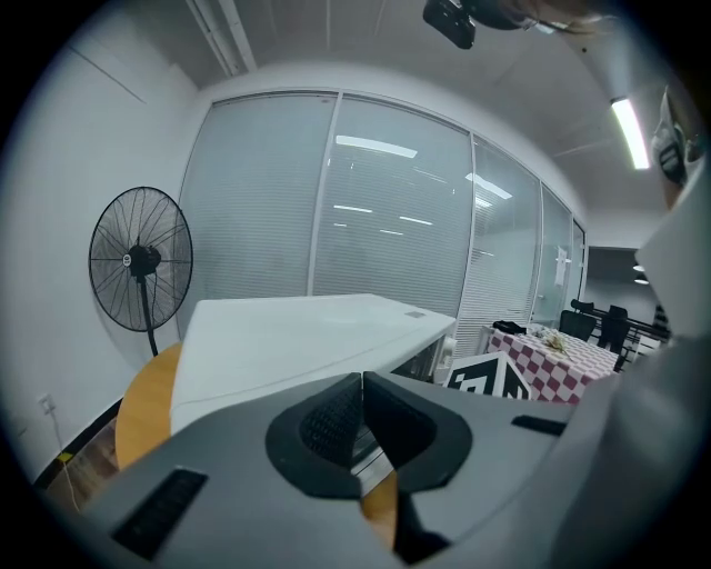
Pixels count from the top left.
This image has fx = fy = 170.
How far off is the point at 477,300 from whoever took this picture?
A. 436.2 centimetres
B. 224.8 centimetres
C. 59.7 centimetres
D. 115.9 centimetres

D

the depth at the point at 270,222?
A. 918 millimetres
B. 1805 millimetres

A

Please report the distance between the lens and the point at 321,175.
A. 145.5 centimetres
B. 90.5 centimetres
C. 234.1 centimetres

B

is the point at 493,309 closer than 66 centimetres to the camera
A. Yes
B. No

B

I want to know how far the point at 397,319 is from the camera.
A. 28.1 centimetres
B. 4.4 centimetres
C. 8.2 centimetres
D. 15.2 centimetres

A

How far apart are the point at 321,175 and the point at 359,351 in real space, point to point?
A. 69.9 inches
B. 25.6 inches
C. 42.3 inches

C

